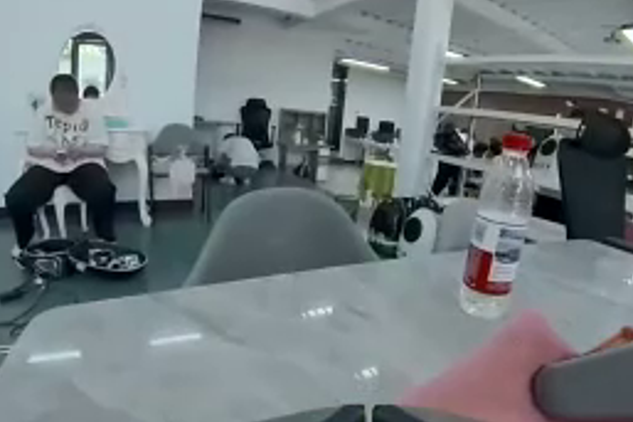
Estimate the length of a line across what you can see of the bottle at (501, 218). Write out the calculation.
Physical span ≈ 22.0 cm
Edges: (480, 313), (521, 135)
Span in the image = √((521 - 480)² + (313 - 135)²) = 183 px
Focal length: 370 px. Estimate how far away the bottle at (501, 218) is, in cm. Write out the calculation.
Distance = focal length × physical span / span in the image = 370 × 22.0 / 183 = 44.5 cm
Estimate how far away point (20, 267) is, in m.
1.675
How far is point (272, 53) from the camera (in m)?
4.818
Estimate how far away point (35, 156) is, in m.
1.829
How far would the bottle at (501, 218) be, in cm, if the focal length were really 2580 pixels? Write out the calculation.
Distance = focal length × physical span / span in the image = 2580 × 22.0 / 183 = 310.2 cm
